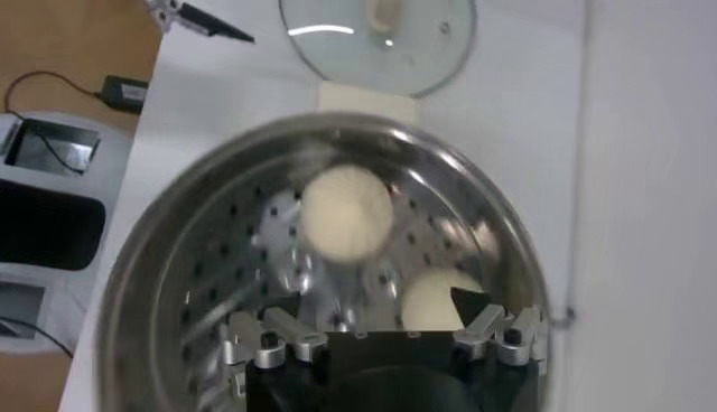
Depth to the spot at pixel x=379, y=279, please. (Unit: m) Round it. Roughly 0.32 meters from the viewpoint.
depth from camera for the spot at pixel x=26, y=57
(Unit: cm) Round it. It's about 111 centimeters away.
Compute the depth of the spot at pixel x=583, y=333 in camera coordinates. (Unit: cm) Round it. I'd estimate 49 centimeters.
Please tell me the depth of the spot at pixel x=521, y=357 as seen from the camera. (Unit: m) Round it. Close to 0.15 meters.
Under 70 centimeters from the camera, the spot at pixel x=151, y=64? no
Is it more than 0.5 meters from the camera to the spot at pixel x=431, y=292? no
